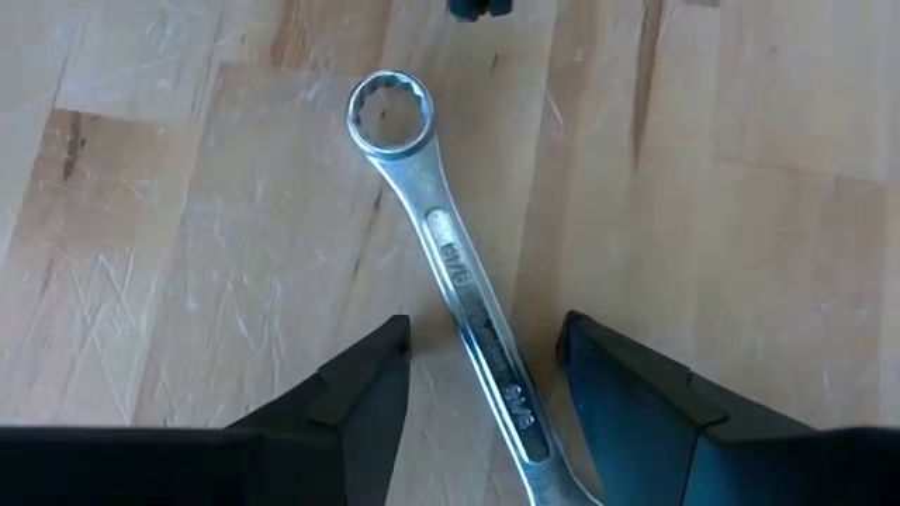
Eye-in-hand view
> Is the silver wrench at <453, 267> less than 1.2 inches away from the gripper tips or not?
Yep.
